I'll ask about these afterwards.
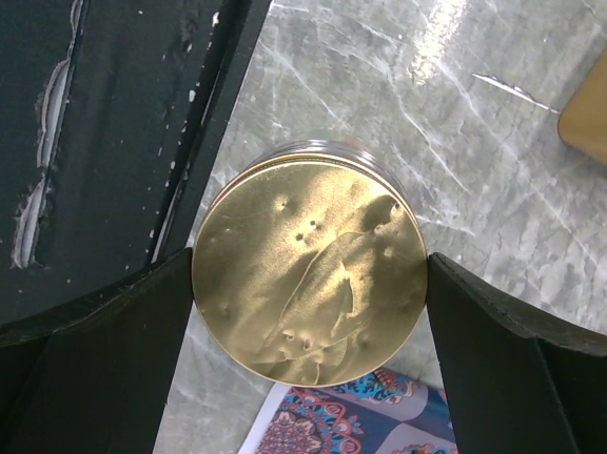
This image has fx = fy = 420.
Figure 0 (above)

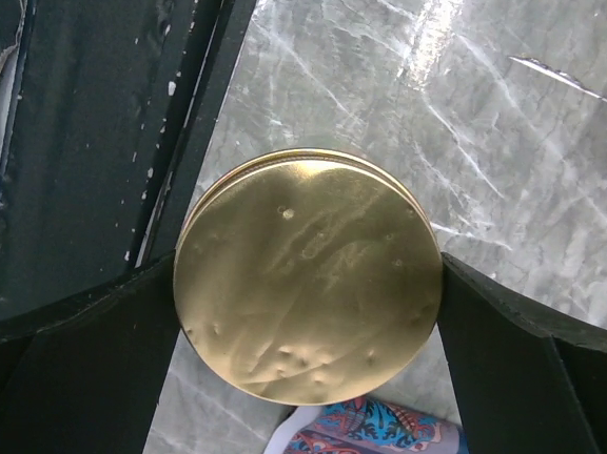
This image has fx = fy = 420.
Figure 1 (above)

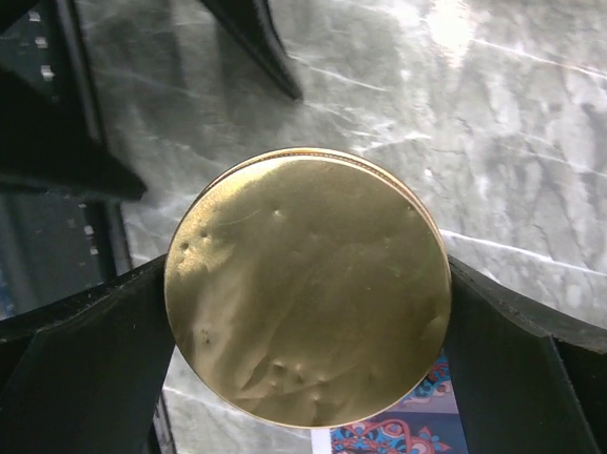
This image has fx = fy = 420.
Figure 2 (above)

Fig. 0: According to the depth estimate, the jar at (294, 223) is 130 mm from the camera.
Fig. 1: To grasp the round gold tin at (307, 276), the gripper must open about 75 mm.
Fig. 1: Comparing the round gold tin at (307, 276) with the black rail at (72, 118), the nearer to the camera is the round gold tin.
